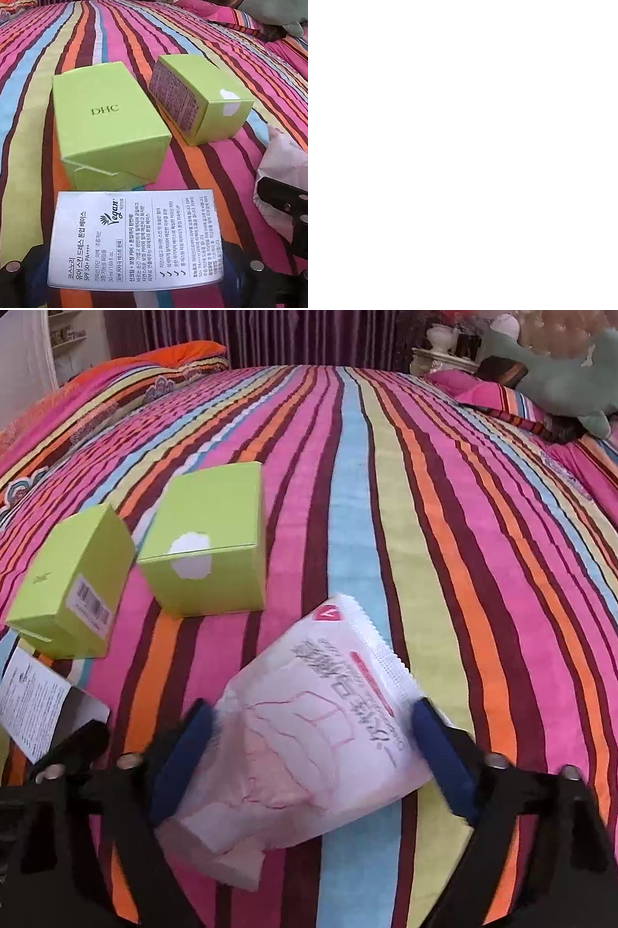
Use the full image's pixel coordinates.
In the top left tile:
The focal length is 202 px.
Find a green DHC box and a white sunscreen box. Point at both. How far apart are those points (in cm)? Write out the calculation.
Green DHC box: pixel (109, 123), depth ≈ 9.7 cm
White sunscreen box: pixel (134, 240), depth ≈ 8.2 cm
Offset in the image plane ≈ 5.4 cm
Depth offset = 9.7 - 8.2 = 1.5 cm
Straight-line distance = sqrt(offset in the image plane^2 + depth offset^2) = sqrt(5.4^2 + 1.5^2) = 5.6 cm
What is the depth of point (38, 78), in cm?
20.5
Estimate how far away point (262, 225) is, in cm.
12.3
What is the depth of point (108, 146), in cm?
9.1
